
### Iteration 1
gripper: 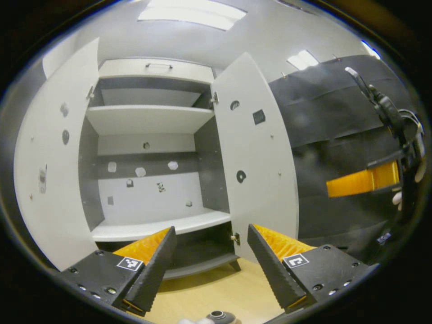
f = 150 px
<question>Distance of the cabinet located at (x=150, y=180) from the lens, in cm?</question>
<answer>Roughly 58 cm from the viewpoint.</answer>
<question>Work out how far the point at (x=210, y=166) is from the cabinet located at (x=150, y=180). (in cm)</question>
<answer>approx 27 cm</answer>

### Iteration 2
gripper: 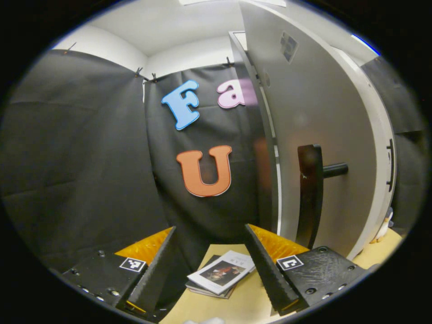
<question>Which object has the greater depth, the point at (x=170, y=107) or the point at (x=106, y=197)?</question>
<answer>The point at (x=170, y=107), I'd say.</answer>
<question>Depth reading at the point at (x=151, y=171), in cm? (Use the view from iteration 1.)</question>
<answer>Depth: 59 cm.</answer>
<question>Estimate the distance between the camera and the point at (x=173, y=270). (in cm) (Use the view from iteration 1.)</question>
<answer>34 cm from the camera.</answer>
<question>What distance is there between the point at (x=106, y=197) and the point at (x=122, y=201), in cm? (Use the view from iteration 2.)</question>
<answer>9 cm</answer>
